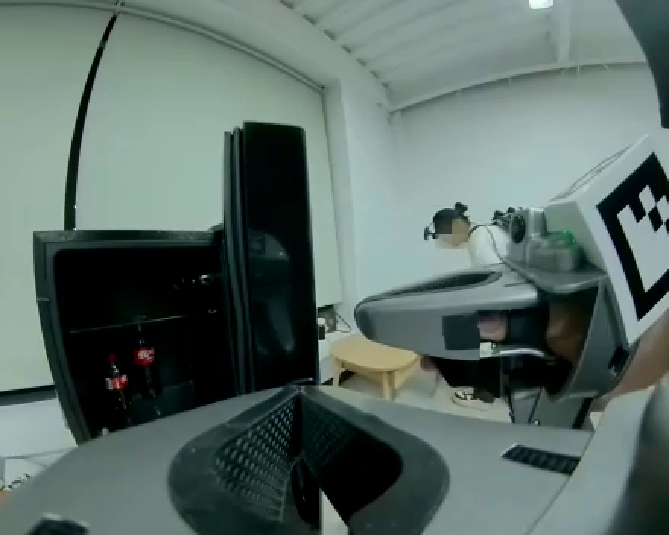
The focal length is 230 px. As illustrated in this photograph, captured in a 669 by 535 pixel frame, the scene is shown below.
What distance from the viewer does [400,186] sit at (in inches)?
99.58

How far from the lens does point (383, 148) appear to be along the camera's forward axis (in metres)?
2.28

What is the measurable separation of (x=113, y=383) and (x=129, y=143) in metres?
1.08

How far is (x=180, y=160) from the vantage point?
0.97 m

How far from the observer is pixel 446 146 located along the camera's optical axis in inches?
89.22

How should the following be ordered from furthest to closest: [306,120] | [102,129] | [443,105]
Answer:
[443,105] → [306,120] → [102,129]

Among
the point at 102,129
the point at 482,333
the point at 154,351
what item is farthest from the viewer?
the point at 102,129

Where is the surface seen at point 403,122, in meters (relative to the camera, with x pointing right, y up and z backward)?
(0.851, 1.686, -2.456)

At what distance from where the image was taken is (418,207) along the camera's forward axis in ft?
8.10

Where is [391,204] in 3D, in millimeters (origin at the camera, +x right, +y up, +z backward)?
(586, 638, -2314)

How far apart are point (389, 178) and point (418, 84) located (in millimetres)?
1191

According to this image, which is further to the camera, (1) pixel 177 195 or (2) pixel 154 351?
(1) pixel 177 195

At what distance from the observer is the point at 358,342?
138.6 centimetres

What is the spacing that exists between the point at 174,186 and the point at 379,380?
144.1cm

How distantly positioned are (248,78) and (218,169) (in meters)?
0.78

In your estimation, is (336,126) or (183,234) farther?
(336,126)

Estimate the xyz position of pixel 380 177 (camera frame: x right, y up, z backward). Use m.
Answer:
(0.463, 0.873, -2.174)

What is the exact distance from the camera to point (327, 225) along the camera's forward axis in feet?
5.89

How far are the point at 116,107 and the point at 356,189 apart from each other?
1678mm

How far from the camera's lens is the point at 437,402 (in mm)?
1418

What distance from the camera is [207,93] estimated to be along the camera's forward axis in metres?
1.05

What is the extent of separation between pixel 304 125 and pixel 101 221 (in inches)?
61.13

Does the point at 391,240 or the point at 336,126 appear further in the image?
the point at 391,240
